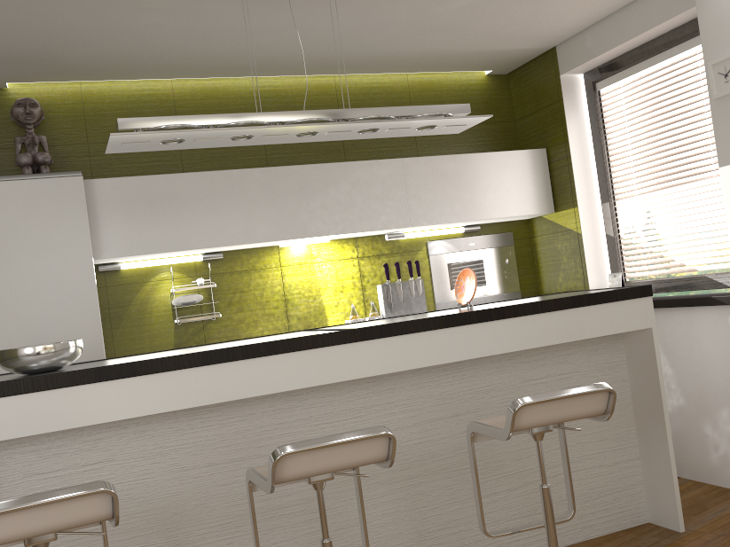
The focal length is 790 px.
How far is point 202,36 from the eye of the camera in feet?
13.1

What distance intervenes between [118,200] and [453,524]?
2404mm

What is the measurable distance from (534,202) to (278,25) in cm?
212

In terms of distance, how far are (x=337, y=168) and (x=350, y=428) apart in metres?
1.92

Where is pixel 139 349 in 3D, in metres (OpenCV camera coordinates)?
(-1.30, 0.44, 4.52)

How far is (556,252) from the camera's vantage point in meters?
5.30

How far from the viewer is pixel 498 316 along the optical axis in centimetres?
332

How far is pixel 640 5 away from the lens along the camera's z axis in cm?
435

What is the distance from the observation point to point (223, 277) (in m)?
4.73

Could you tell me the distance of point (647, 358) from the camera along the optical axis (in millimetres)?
3659

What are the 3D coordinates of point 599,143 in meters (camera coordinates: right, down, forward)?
(1.48, -0.83, 5.02)

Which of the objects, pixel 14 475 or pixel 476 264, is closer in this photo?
pixel 14 475

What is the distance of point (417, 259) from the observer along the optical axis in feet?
17.1

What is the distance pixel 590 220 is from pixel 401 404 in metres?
2.32

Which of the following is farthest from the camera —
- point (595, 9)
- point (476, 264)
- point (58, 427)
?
point (476, 264)

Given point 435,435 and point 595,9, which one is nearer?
point 435,435

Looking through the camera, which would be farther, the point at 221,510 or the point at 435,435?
the point at 435,435

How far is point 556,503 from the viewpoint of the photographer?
142 inches

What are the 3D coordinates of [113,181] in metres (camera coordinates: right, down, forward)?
(-1.36, -0.50, 4.21)

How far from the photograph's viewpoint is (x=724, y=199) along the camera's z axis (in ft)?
12.6

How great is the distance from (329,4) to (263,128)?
0.95 m

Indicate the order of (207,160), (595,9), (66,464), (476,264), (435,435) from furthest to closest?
(476,264) > (207,160) > (595,9) > (435,435) > (66,464)

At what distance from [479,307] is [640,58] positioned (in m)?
1.96
